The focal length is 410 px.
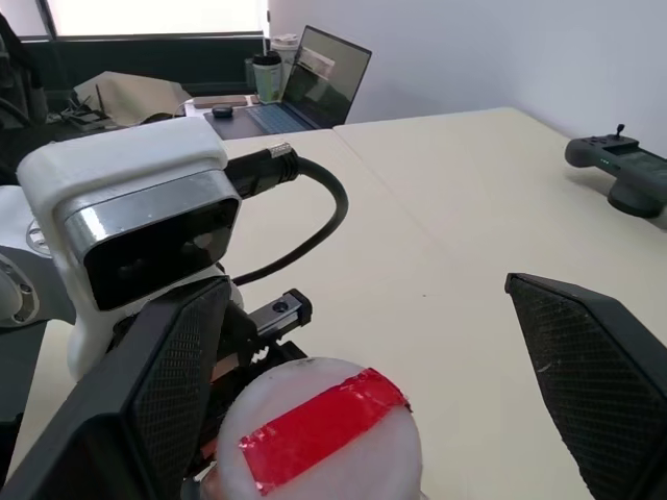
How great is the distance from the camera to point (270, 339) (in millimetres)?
154

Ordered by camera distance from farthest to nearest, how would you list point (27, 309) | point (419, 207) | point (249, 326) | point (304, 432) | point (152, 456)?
point (419, 207), point (27, 309), point (249, 326), point (304, 432), point (152, 456)

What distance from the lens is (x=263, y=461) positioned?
8.4 cm

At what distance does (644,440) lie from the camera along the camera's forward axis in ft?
0.195

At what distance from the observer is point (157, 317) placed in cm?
7.5

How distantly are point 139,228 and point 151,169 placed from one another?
0.017m

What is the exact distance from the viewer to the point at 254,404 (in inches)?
3.79

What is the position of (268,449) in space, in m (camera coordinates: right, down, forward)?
(-0.013, 0.042, 0.086)

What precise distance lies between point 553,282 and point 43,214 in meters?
0.119

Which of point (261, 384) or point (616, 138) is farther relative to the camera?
point (616, 138)

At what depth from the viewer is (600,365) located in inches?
2.70

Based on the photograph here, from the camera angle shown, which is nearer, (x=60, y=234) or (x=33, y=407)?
(x=60, y=234)

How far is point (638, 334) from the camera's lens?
6.7cm

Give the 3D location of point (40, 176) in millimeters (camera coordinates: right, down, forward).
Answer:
(-69, -18, 96)

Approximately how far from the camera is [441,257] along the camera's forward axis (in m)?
0.440

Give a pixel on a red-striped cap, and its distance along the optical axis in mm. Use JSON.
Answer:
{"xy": [318, 439], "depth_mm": 88}

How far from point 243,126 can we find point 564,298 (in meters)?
0.996
